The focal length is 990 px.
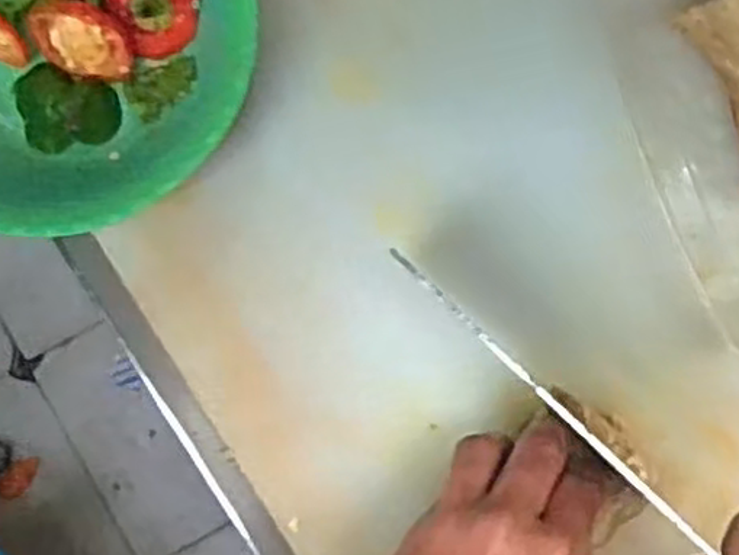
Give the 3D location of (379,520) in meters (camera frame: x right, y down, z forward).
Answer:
(0.005, 0.116, 0.467)

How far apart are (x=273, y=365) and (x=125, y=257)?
0.277 ft

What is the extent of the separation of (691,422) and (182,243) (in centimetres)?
25.1

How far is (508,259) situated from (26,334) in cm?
90.1

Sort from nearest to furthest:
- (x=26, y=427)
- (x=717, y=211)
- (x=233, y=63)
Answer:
(x=233, y=63) → (x=717, y=211) → (x=26, y=427)

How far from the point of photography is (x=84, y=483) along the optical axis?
4.069ft

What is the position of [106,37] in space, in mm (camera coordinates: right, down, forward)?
(-112, -103, 432)

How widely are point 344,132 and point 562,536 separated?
0.690ft

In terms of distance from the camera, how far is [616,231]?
46.5cm

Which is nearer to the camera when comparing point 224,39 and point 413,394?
point 224,39

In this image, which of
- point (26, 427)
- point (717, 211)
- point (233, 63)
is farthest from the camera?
point (26, 427)

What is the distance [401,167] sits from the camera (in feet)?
1.53

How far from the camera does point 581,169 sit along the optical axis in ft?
1.53

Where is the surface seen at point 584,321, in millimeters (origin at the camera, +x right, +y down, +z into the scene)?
(102, 21, 461)

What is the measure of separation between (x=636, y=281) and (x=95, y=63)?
26.7 centimetres

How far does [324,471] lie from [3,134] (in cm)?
21.1

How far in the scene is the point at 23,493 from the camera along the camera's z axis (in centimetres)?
120.7

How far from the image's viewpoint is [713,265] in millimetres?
462

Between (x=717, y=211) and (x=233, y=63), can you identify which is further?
(x=717, y=211)

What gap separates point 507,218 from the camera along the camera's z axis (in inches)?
18.40

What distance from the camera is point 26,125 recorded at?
1.486 feet

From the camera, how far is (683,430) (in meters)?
0.45

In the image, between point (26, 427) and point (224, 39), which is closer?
point (224, 39)
